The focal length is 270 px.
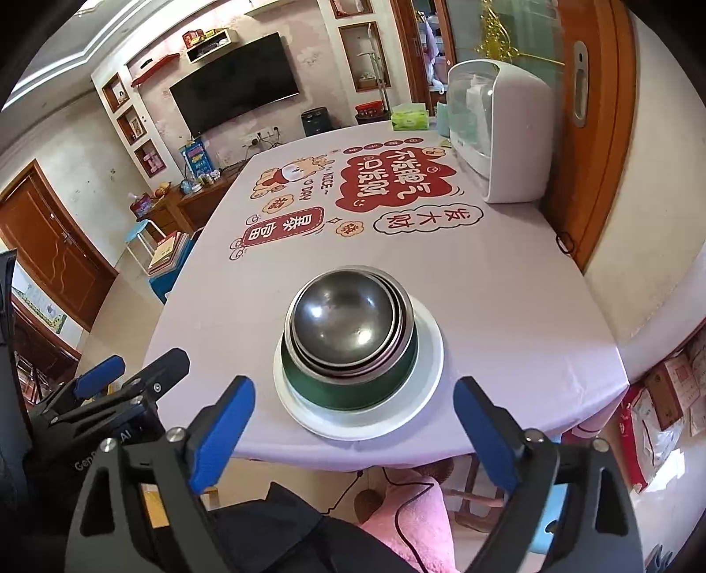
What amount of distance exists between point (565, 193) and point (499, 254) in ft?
0.66

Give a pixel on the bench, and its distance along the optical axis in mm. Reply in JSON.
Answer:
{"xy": [508, 309], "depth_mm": 346}

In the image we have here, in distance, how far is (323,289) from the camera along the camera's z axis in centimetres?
30.4

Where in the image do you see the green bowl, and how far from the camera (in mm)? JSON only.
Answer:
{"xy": [353, 388], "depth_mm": 282}

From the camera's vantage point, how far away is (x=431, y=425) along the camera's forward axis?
0.28 meters

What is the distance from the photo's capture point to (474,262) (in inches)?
16.08

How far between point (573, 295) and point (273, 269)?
1.768 ft

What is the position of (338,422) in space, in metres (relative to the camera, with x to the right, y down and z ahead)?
(-0.019, 0.140, 0.297)

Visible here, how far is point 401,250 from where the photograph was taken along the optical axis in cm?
46.0

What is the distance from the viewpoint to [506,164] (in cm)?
38.7

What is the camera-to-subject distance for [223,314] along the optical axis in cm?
46.8

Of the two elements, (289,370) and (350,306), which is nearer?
(350,306)

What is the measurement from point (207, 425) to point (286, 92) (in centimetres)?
242.7

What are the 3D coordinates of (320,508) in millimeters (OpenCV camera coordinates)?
(-131, 788, 814)

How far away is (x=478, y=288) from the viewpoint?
0.38 meters

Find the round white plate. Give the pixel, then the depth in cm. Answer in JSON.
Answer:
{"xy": [424, 397], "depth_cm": 28.8}

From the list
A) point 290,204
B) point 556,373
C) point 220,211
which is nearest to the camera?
point 556,373

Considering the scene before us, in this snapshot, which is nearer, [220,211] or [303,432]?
[303,432]

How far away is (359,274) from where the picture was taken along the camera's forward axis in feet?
0.99

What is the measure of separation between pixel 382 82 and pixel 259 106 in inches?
40.73
